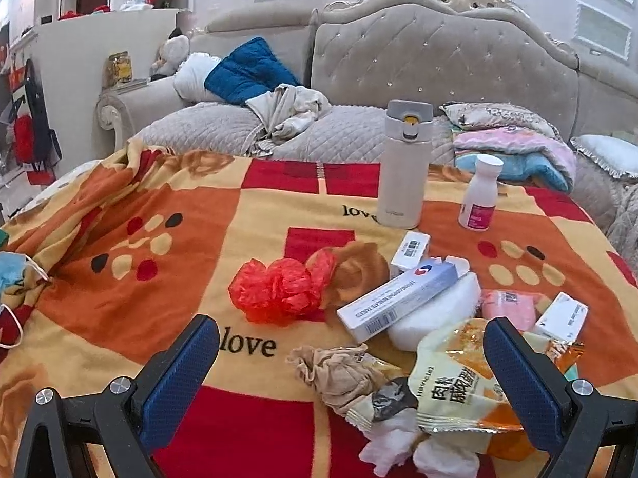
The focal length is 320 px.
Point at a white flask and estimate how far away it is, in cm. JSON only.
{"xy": [408, 124], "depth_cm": 34.7}
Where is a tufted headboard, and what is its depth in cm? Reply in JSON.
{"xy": [462, 45], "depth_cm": 127.8}
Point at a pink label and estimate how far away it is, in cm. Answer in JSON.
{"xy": [479, 219], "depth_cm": 42.8}
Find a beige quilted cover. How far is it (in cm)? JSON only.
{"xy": [348, 134], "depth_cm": 111.3}
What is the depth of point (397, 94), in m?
1.468
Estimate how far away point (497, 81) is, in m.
1.322
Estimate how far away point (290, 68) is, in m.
1.563
